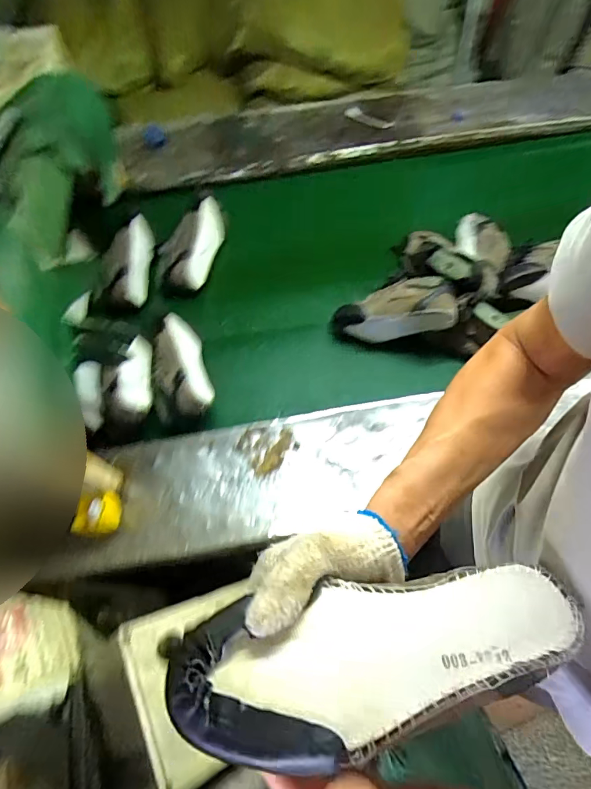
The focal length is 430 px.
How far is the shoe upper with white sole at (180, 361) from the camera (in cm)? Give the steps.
Edges: (173, 312), (187, 420)
Physical span ≈ 23.7 cm
Span in the image = √((187 - 173)² + (420 - 312)²) = 109 px
Distance from the camera = focal length × physical span / span in the image = 430 × 23.7 / 109 = 93.5 cm
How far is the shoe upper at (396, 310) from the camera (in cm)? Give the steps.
Edges: (331, 324), (457, 297)
Physical span ≈ 28.4 cm
Span in the image = √((457 - 331)² + (324 - 297)²) = 129 px
Distance from the camera = focal length × physical span / span in the image = 430 × 28.4 / 129 = 94.7 cm
